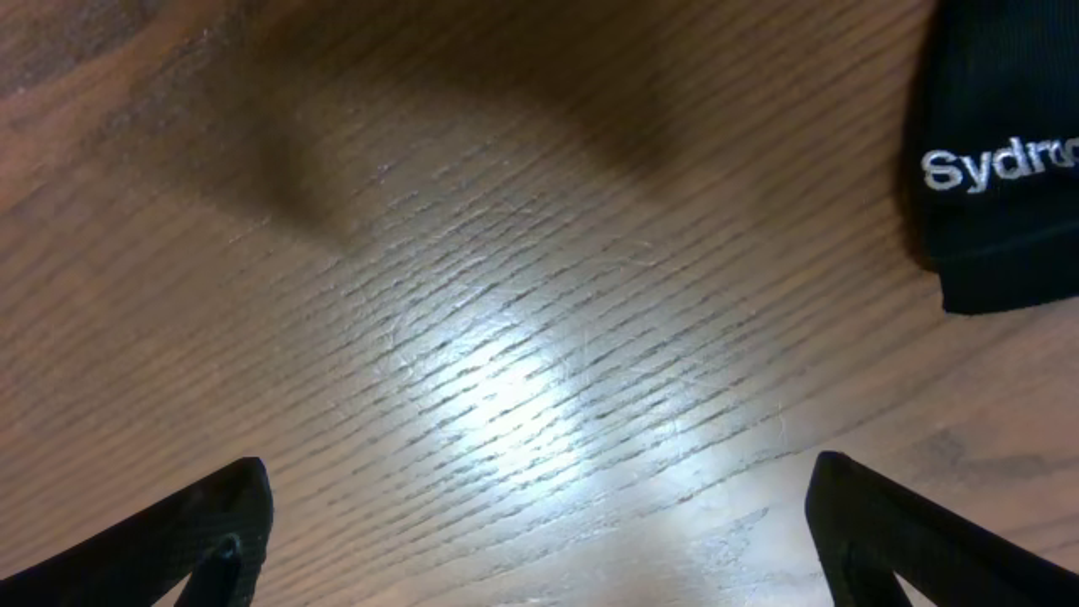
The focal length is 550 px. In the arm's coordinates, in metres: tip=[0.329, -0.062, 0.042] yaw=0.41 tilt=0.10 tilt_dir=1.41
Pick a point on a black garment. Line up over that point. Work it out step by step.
Black garment: at (990, 154)
Spot straight below the gripper: (524, 364)
Offset right in the image ≈ 0.101 m
Offset up in the image ≈ 0.055 m
Image right, in the arm's axes = (cos(yaw), sin(yaw)) = (cos(0.41), sin(0.41)) = (0.917, 0.399)
Image up, in the arm's axes = (-sin(yaw), cos(yaw)) = (-0.399, 0.917)
Move = offset right · image right + offset up · image up = 0.101 · (0.917, 0.399) + 0.055 · (-0.399, 0.917) = (0.071, 0.091) m
Target = tip + move = (0.329, -0.062) + (0.071, 0.091) = (0.400, 0.029) m
Distance to move = √(0.071² + 0.091²) = 0.115 m
Lined up before the move (within 0.02 m)? 0.115 ≥ 0.02, so no
